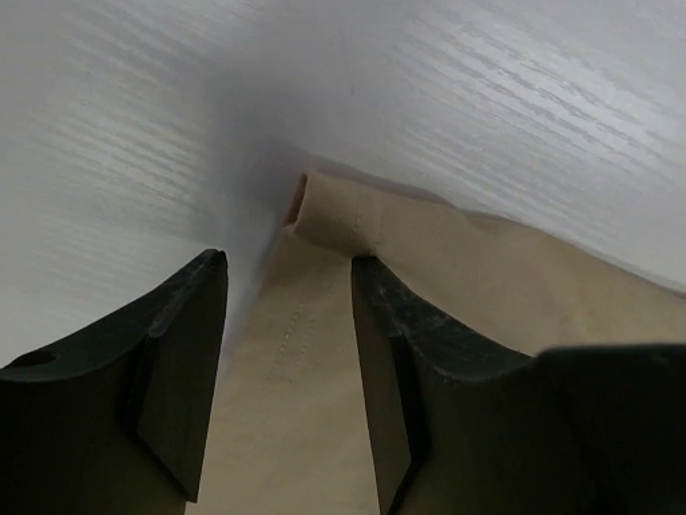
(1) Find a tan cloth and give the pixel.
Solution: (480, 276)
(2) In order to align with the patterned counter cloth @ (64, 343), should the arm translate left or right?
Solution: Patterned counter cloth not found
